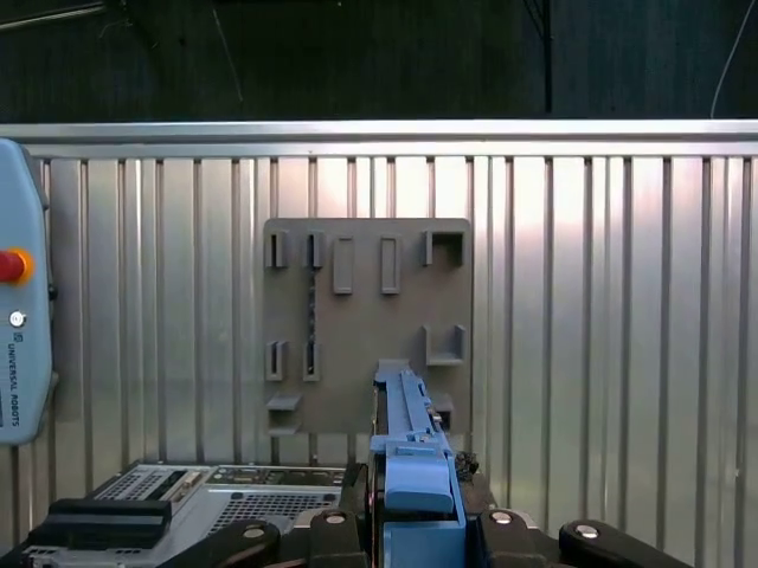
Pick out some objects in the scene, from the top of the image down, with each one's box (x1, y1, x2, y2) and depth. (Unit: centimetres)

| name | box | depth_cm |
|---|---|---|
| gray plastic fixture board | [264, 219, 473, 435] | 46.5 |
| silver electronic device | [26, 464, 345, 568] | 39.9 |

